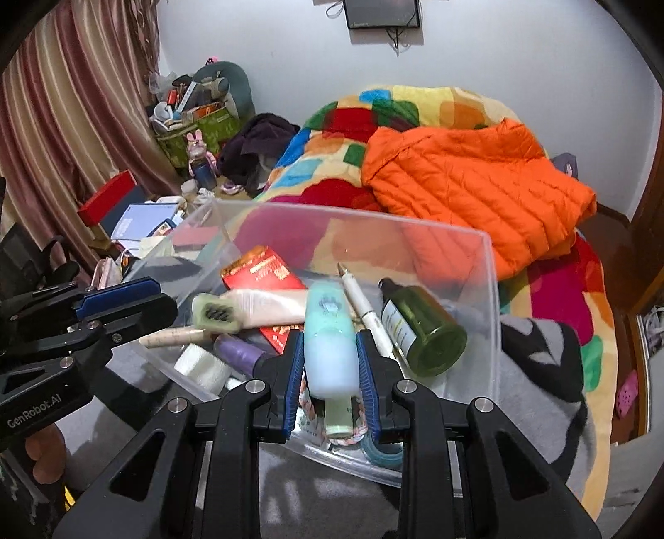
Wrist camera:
From this photo, how wide is the light blue bottle located at (330, 348)?
Options: 3.8 centimeters | 2.3 centimeters
2.3 centimeters
Distance from camera: which is greater, the red box located at (120, 184) or the light blue bottle located at (330, 348)?
Options: the red box | the light blue bottle
the red box
what depth is the white pen located at (358, 300) at
Options: 18.9 centimeters | 90.9 centimeters | 41.4 centimeters | 8.6 centimeters
18.9 centimeters
